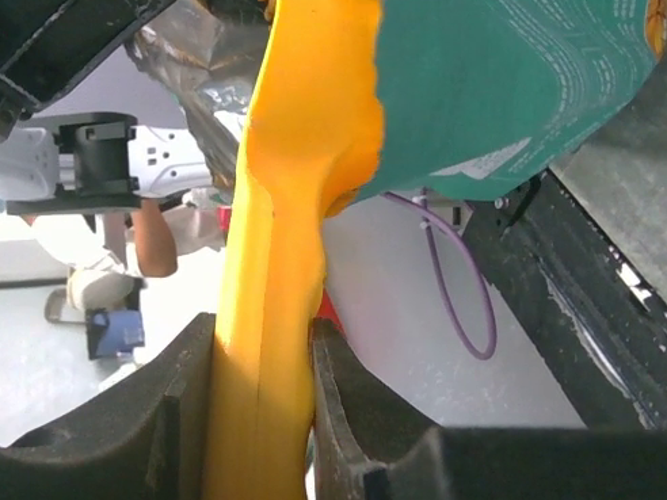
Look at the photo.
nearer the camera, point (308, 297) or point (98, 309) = Point (308, 297).
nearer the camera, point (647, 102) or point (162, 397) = Point (162, 397).
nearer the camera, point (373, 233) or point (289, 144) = Point (289, 144).
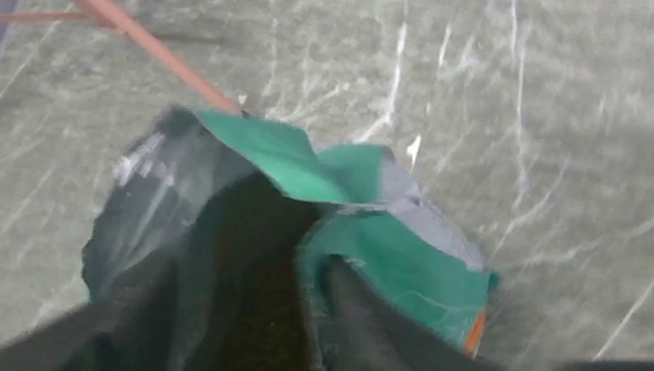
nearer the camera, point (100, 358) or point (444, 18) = Point (100, 358).
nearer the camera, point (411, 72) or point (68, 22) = Point (411, 72).
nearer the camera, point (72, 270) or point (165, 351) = Point (165, 351).
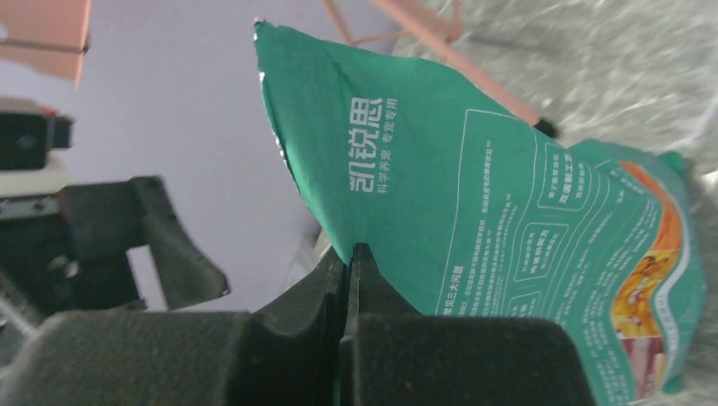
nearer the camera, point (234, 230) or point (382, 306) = Point (382, 306).
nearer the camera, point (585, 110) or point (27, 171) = Point (27, 171).
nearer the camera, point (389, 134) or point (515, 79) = Point (389, 134).
